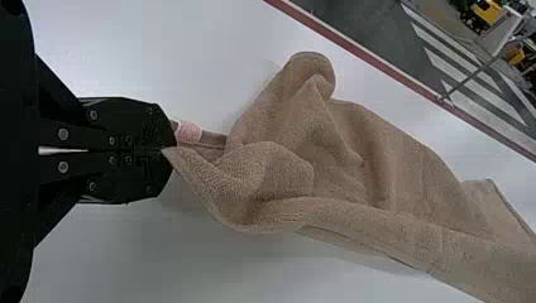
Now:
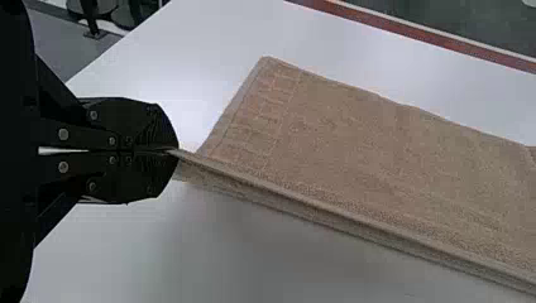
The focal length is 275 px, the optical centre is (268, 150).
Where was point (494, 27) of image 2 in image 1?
[391, 44]
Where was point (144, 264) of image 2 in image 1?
out of view
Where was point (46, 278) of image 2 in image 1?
out of view
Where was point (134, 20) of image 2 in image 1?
out of view
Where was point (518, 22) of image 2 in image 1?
[407, 44]
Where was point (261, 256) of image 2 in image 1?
[107, 278]
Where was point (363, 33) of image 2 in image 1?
[278, 19]
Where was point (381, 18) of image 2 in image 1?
[303, 13]
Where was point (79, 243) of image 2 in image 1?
out of view
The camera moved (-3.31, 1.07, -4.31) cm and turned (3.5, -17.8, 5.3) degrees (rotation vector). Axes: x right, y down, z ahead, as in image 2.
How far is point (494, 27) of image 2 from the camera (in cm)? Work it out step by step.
Match in image 1: (391, 44)
Lens distortion: small
Corrected for the turn = (391, 44) rotated by (-3.5, 17.8, -5.3) degrees = (496, 25)
Shift in x = 496 - 494 = 2 px, too small to triangulate
Depth by eye: about 310.4 cm
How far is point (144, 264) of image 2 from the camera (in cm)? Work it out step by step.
Match in image 1: out of view, so can't triangulate
Depth by eye: about 21.9 cm
